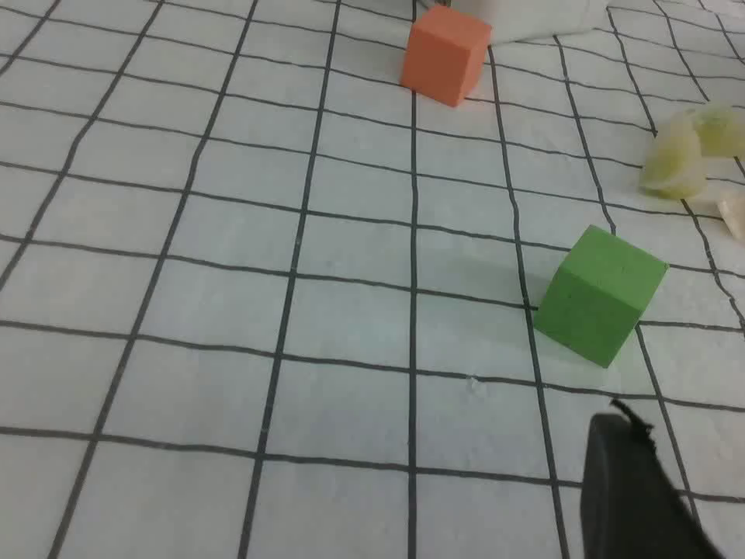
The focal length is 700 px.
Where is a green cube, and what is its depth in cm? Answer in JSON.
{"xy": [599, 294], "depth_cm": 25.8}
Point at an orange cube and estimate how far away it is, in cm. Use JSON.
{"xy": [446, 53], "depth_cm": 37.2}
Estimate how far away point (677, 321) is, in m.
0.306
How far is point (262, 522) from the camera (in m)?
0.207
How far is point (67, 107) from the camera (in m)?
0.321
